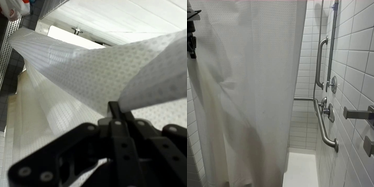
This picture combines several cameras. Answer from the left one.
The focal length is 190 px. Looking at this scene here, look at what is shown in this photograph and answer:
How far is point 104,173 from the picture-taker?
0.281 feet

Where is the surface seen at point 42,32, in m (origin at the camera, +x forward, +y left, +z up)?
(1.377, 0.378, 0.444)

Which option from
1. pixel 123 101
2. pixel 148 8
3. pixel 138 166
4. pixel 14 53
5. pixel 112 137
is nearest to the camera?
pixel 138 166

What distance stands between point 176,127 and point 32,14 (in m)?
1.416

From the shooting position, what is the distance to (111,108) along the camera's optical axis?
0.153 meters

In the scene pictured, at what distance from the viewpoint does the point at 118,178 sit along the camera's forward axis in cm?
7.2

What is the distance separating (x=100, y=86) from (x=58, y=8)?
1.866 ft

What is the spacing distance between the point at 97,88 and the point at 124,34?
57.2 centimetres

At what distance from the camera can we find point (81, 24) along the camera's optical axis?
843mm

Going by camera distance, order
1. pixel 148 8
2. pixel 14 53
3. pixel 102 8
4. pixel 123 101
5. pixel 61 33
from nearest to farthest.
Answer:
pixel 123 101 → pixel 148 8 → pixel 102 8 → pixel 61 33 → pixel 14 53

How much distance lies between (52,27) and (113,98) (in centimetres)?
88.4

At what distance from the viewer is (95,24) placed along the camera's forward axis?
70.6 cm

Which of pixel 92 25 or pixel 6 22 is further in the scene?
pixel 6 22

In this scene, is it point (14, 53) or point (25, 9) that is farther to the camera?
point (14, 53)

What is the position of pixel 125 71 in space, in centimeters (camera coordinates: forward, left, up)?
(16.9, -2.8, 1.9)

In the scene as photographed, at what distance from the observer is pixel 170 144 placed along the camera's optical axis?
0.324ft

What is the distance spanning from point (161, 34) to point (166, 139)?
46.0 cm

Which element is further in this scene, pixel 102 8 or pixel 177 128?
pixel 102 8

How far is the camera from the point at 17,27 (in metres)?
1.311

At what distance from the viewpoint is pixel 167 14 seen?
350 millimetres

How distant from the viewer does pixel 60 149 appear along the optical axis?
97mm

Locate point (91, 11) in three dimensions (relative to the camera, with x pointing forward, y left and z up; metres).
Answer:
(0.534, 0.005, 0.229)

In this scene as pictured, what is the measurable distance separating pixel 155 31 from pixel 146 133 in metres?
0.440
